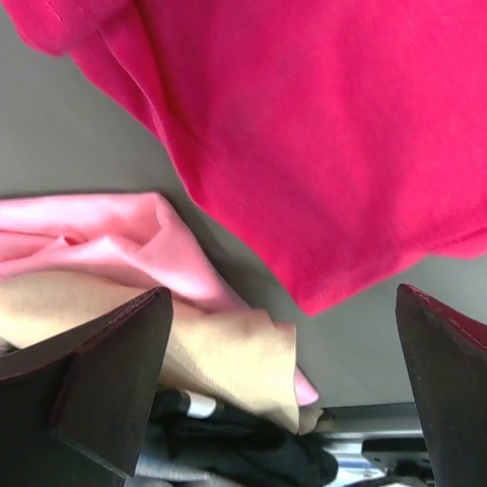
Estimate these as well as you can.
### What's the fingertip-to-target distance if the target is the tan cloth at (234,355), in metres? Leave out the unit.
0.044

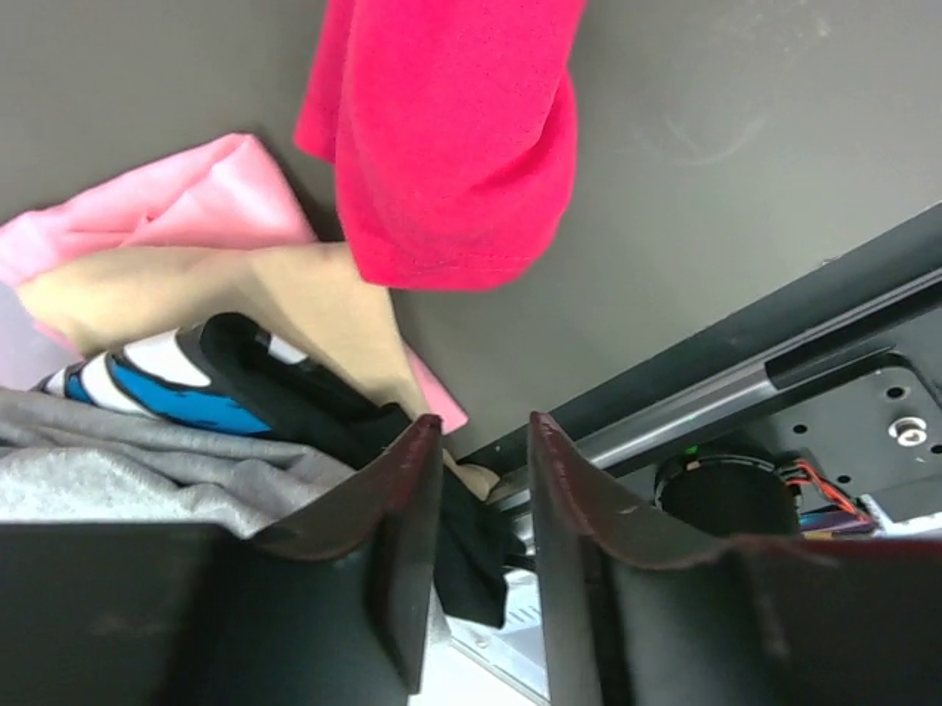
### What's the fingertip-to-target distance if the target is the tan cloth at (106,300), in metres? Leave out the unit.
0.193

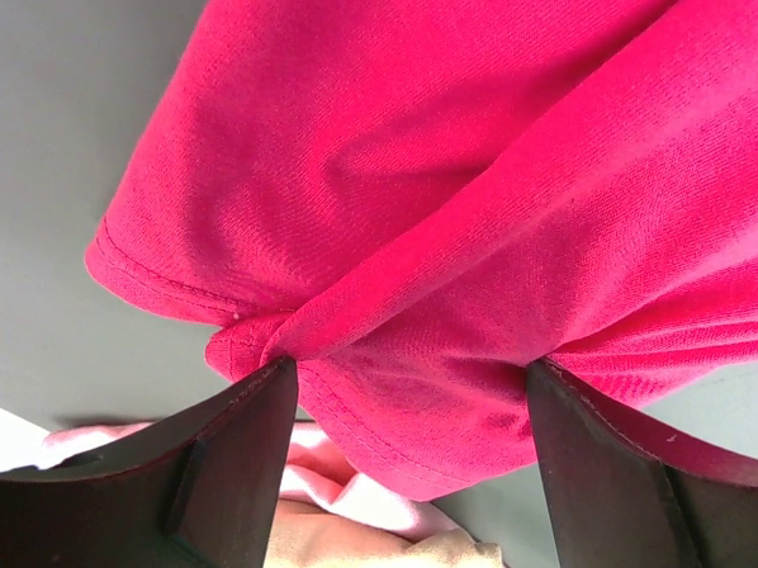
### What's the fingertip-to-target distance if the target is the tan cloth at (327,561), in metres? Leave out the unit.
0.106

